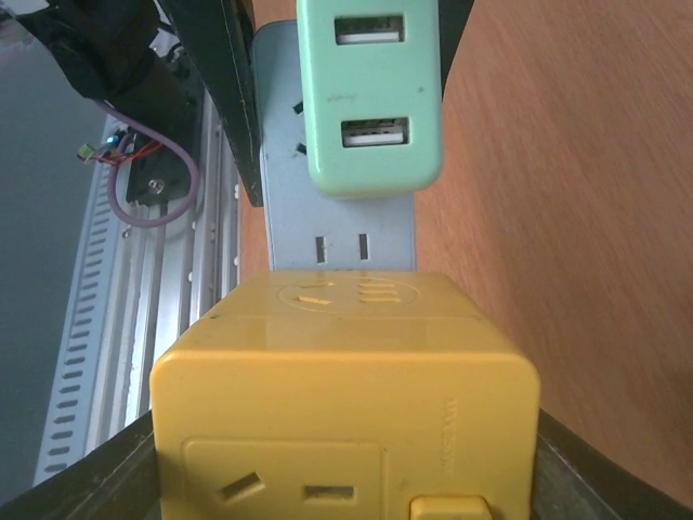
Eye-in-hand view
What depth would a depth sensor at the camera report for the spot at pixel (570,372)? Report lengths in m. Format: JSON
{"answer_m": 0.241}
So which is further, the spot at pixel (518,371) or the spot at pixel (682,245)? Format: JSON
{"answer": "spot at pixel (682,245)"}
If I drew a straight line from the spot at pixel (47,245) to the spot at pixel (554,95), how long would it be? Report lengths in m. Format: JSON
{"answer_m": 0.471}
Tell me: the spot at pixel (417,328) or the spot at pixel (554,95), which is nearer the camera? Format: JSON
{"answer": "spot at pixel (417,328)"}
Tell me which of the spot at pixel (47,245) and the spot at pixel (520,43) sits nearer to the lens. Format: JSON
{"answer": "spot at pixel (520,43)"}
